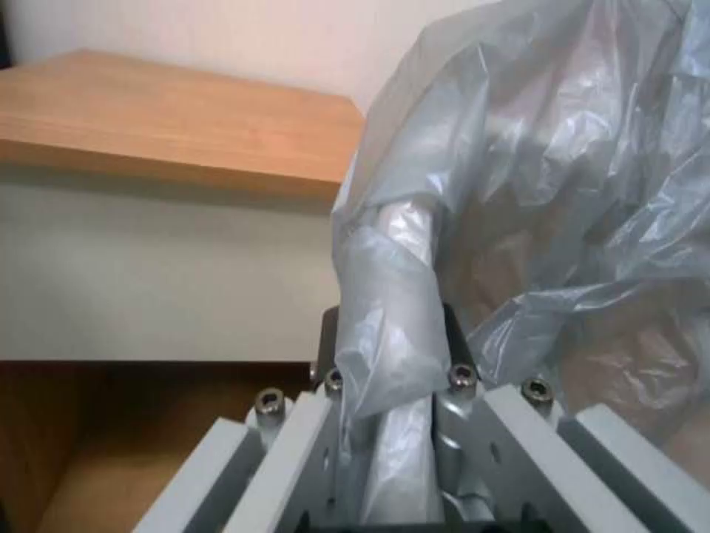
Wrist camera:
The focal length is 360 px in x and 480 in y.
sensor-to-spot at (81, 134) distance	0.298 m
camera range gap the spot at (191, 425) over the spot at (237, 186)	0.260 m
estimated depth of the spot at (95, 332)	0.343 m
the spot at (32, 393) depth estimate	0.421 m
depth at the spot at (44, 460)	0.443 m
